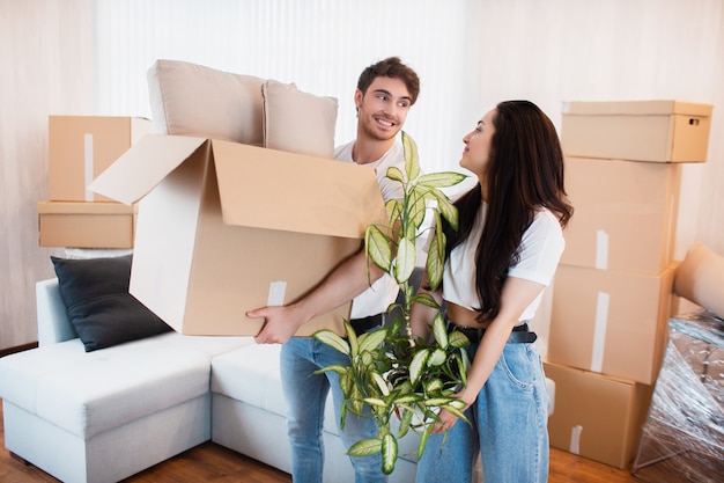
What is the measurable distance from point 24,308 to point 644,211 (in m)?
3.33

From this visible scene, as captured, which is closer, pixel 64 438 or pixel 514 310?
pixel 514 310

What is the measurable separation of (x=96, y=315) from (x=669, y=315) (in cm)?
239

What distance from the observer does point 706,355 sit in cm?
250

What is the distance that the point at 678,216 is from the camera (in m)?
2.88

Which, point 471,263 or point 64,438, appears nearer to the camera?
point 471,263

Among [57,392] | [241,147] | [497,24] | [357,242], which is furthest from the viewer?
[497,24]

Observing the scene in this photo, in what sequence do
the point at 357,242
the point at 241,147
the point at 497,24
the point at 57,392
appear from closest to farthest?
1. the point at 241,147
2. the point at 357,242
3. the point at 57,392
4. the point at 497,24

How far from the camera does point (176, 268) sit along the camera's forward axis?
1312 millimetres

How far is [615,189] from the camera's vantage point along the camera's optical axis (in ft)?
8.41

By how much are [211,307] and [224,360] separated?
132cm

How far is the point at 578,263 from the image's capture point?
267cm

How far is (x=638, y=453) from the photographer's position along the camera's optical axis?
264 cm

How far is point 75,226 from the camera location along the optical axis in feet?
11.1

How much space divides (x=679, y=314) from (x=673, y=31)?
1225mm

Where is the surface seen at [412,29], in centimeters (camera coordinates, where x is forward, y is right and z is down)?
(344, 27, -112)

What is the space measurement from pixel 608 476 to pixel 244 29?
10.5ft

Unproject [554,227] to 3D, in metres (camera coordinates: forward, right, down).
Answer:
(1.33, 0.40, -0.03)

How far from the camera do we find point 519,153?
1312mm

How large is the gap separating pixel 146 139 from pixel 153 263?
10.7 inches

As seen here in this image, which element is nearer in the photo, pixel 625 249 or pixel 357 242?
pixel 357 242

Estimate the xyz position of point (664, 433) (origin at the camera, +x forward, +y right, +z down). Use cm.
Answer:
(253, 118, 75)

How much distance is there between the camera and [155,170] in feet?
3.98
